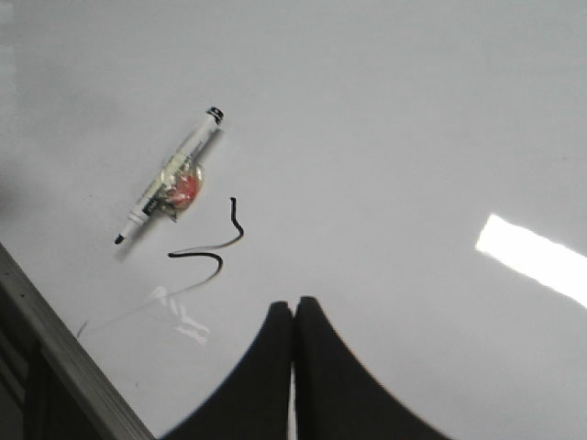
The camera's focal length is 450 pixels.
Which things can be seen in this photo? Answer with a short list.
Marker, whiteboard with black line, dark gripper
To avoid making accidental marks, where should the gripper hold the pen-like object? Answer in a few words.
By its barrel, away from the tip
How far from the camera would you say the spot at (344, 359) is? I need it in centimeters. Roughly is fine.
~8 centimeters
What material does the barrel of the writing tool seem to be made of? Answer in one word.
Plastic
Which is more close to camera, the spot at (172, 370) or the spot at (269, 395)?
the spot at (269, 395)
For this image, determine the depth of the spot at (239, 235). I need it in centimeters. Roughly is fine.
~34 centimeters
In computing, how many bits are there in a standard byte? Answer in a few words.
Eight bits
